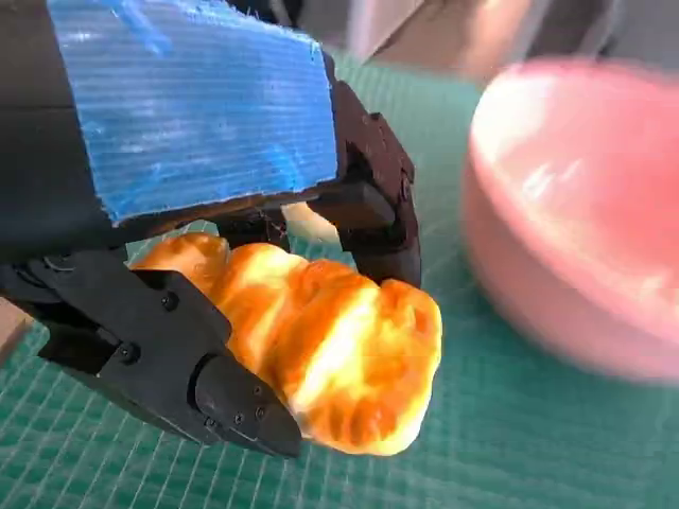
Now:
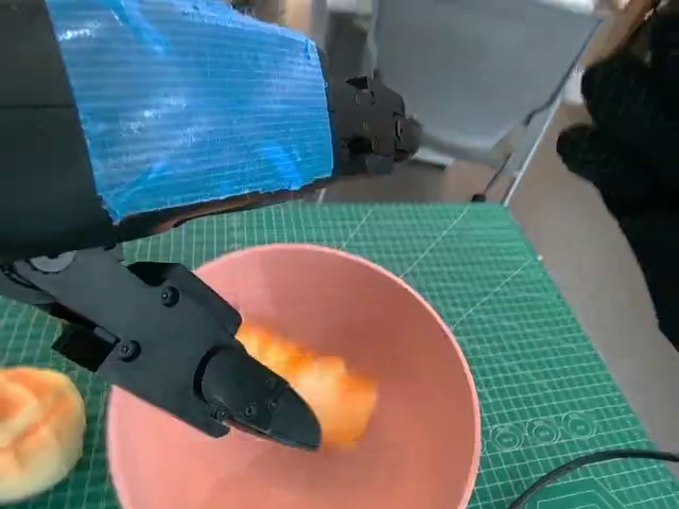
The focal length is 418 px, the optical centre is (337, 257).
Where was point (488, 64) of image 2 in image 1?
out of view
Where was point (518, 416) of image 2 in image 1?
out of view
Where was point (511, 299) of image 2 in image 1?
out of view
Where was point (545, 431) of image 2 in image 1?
out of view
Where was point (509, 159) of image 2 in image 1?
out of view
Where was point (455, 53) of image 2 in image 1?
out of view
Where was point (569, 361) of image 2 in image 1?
out of view
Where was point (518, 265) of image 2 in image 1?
out of view
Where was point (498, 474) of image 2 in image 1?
out of view
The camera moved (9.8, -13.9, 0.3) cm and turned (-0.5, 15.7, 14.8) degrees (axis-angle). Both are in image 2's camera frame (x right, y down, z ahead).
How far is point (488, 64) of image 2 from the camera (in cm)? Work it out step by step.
In image 1: out of view, so can't triangulate
Depth: about 78.4 cm
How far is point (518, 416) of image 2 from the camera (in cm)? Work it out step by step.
In image 1: out of view, so can't triangulate
Depth: about 32.8 cm
